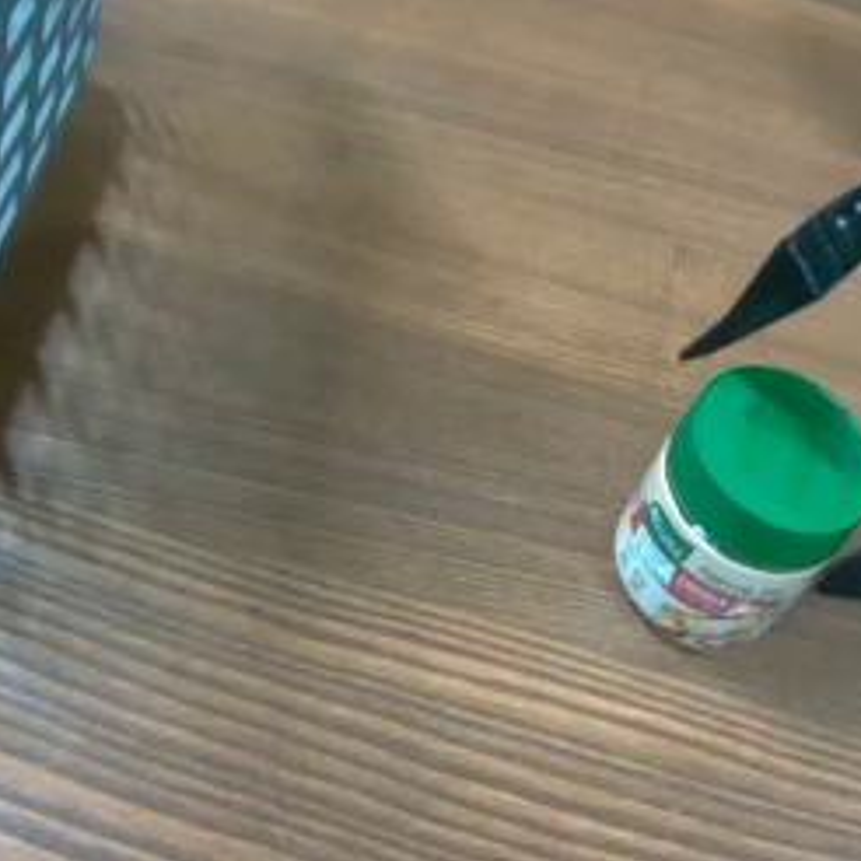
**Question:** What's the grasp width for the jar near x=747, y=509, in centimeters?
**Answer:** 6.2 cm

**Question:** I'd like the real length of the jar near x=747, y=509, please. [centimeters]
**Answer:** 10.1 cm

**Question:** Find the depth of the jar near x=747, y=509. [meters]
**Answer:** 0.350 m

